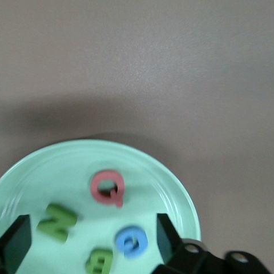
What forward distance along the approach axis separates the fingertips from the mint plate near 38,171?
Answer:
4.3 centimetres
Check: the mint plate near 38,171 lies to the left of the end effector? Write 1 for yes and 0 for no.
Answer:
1
